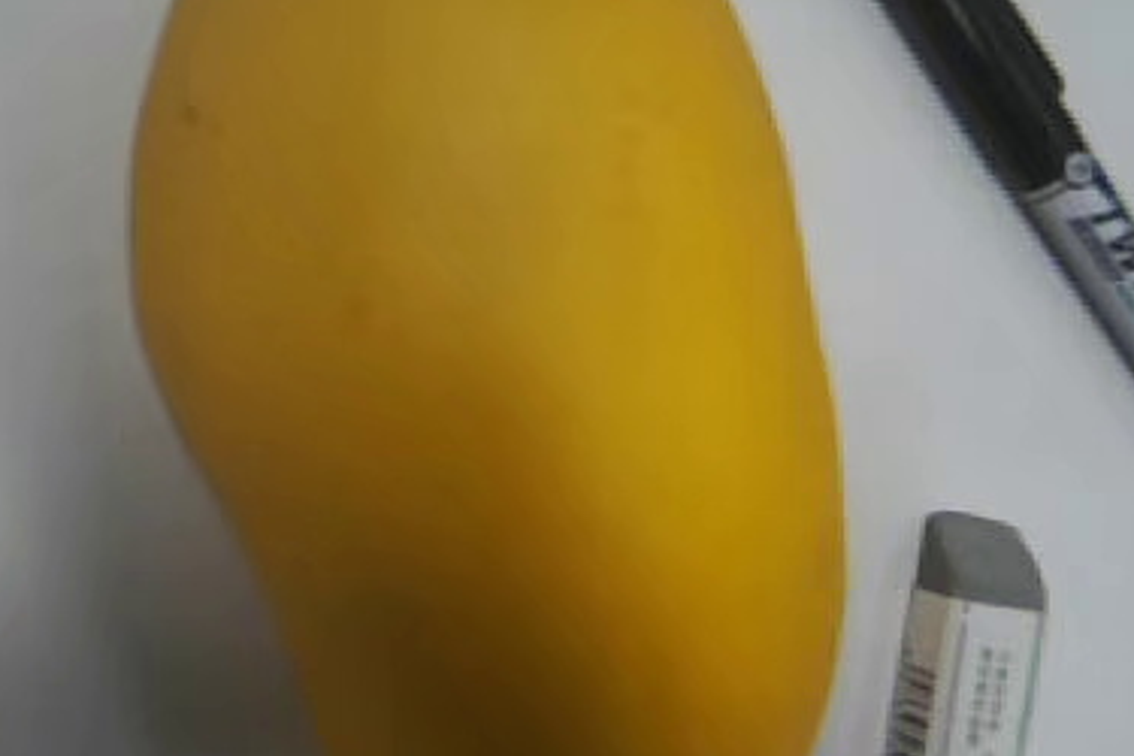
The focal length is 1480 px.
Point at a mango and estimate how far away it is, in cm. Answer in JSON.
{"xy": [476, 316], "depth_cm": 11.4}
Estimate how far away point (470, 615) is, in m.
0.120
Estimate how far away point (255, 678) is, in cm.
16.5
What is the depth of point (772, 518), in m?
0.126
